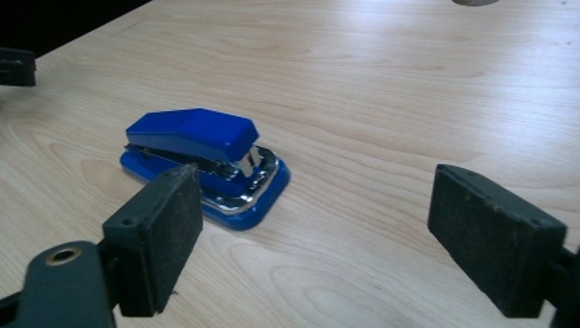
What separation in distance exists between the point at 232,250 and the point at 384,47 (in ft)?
0.817

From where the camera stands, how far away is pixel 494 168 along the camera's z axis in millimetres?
182

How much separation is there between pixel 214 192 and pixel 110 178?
0.109 meters

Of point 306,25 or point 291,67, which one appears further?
point 306,25

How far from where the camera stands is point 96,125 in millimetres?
299

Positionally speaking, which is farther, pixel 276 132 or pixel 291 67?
pixel 291 67

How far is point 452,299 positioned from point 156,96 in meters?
0.312

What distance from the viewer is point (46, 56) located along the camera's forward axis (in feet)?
1.536

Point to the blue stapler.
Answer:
(203, 166)

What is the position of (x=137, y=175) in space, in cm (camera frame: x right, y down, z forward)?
(-11.6, 0.9, 22.9)

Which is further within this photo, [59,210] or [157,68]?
[157,68]

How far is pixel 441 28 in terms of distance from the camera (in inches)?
12.31

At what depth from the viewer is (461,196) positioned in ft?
0.265

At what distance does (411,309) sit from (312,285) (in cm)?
4.7

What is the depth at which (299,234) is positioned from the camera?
17.4 cm

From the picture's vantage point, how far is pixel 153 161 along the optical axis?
0.223 meters

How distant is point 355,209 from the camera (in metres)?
0.179

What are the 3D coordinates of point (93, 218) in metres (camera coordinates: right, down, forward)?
(-0.138, 0.039, 0.211)
